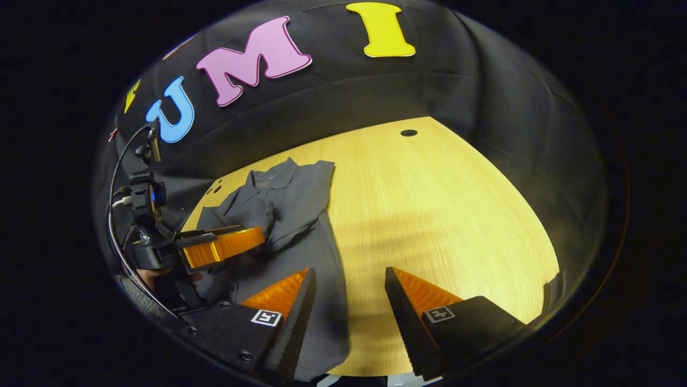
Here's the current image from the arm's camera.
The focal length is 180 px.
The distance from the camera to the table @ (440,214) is 243 mm.
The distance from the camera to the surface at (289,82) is 392 mm.
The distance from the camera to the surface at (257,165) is 653 mm.
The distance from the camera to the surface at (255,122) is 500 mm.
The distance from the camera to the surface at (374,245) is 246 mm.
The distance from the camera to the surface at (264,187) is 501 mm.
